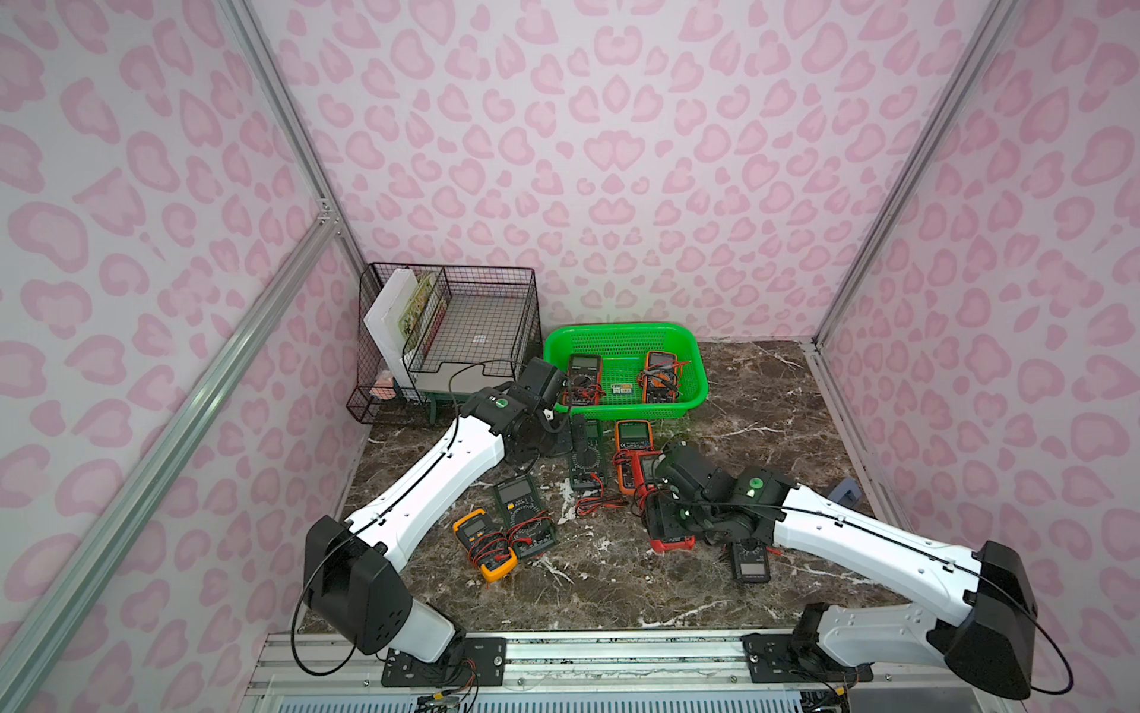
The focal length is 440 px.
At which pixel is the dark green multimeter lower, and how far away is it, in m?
(525, 508), 0.893 m
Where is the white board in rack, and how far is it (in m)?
(383, 319), 0.906 m
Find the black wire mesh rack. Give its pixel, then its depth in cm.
(427, 328), 98.4 cm
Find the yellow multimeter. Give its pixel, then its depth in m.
(487, 548), 0.826 m
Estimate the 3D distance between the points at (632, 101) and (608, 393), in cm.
62.3
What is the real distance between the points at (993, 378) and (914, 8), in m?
0.62
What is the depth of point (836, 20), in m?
0.73
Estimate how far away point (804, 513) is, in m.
0.50
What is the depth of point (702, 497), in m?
0.58
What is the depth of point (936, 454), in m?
0.89
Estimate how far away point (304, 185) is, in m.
0.88
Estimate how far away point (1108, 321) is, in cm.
59.6
